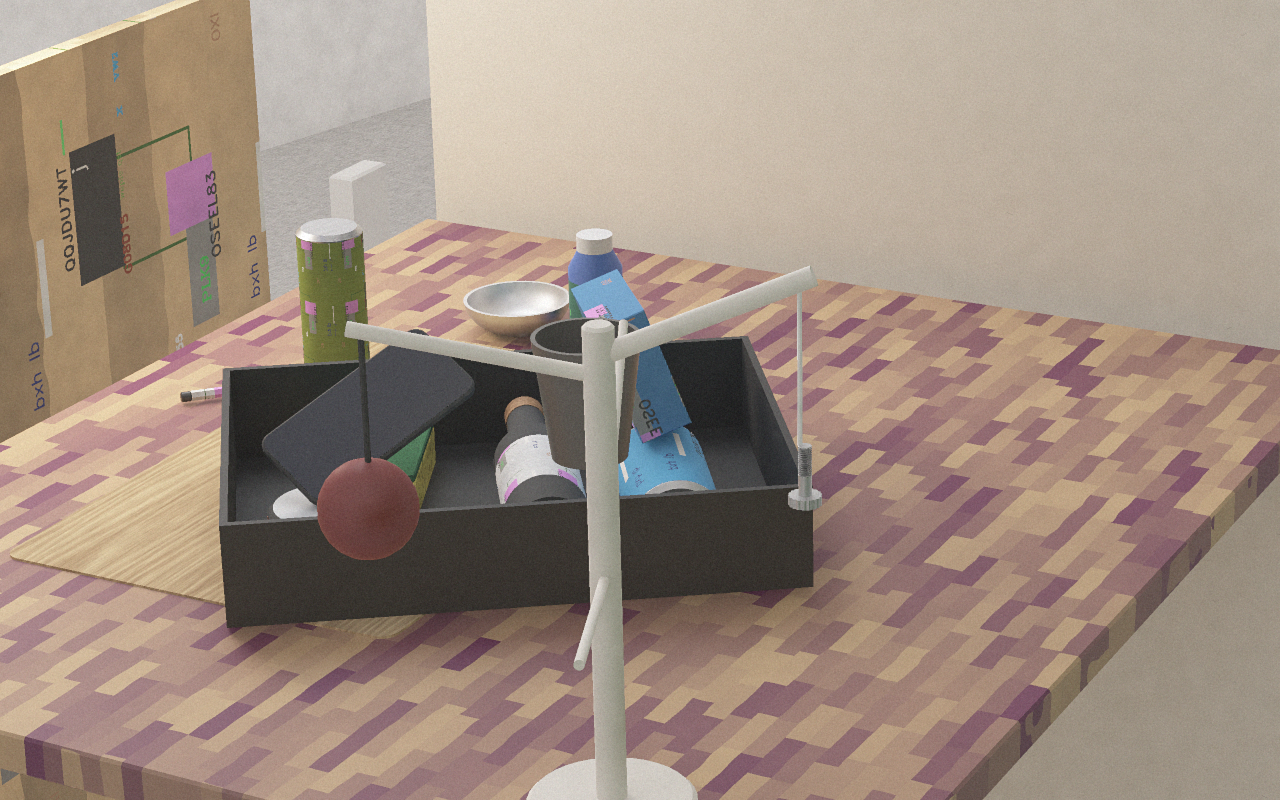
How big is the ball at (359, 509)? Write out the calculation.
Physical size ≈ 5.8 cm
Edge pixels: (317, 509), (419, 509)
Apparent size = 419 - 317 = 102 px
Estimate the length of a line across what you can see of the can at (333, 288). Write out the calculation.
Physical size ≈ 5.2 cm
Edge pixels: (299, 291), (365, 287)
Apparent size = √((365 - 299)² + (291 - 287)²) = 66 px
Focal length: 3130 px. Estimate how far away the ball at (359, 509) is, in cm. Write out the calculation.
Distance = focal length · physical size / apparent size = 3130 · 5.8 / 102 = 178.0 cm
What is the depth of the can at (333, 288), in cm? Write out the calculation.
Distance = focal length · physical size / apparent size = 3130 · 5.2 / 66 = 246.6 cm
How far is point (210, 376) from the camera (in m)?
2.563
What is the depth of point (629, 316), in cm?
218.5
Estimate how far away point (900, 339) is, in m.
2.606
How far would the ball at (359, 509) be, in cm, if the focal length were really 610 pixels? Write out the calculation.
Distance = focal length · physical size / apparent size = 610 · 5.8 / 102 = 34.7 cm
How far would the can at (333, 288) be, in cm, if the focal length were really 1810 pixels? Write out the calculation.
Distance = focal length · physical size / apparent size = 1810 · 5.2 / 66 = 142.6 cm
